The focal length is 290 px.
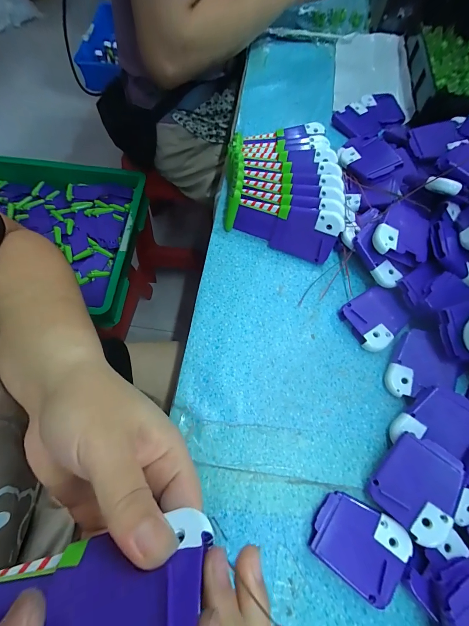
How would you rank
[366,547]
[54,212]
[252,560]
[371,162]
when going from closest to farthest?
[252,560]
[366,547]
[371,162]
[54,212]

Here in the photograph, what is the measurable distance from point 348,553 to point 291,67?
0.602 m

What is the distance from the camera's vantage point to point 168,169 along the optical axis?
2.221 feet

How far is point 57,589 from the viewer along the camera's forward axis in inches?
4.53

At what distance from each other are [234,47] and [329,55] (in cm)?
16.2

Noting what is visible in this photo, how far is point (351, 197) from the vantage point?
33.0cm

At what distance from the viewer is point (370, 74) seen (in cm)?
45.5

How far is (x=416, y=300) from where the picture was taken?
0.873 feet

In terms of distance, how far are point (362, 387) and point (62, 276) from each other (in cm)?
27.8

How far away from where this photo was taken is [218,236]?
32.7cm

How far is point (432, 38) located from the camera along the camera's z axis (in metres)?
0.442

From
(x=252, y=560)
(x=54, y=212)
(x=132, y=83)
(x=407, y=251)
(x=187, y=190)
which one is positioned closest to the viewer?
(x=252, y=560)

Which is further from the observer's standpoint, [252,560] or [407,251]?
[407,251]

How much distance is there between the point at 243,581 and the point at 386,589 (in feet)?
0.453

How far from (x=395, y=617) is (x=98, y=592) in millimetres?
205

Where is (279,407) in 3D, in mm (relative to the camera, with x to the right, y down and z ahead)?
(39, 82, 251)

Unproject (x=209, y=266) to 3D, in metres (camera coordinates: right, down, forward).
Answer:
(-0.026, -0.049, 0.309)

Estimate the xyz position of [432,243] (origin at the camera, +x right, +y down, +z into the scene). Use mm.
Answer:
(184, -65, 269)

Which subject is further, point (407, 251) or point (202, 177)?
point (202, 177)

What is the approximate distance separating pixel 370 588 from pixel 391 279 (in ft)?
0.792

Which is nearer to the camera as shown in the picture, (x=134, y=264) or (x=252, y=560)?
(x=252, y=560)

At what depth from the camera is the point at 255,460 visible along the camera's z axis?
233mm

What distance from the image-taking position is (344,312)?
0.279 m
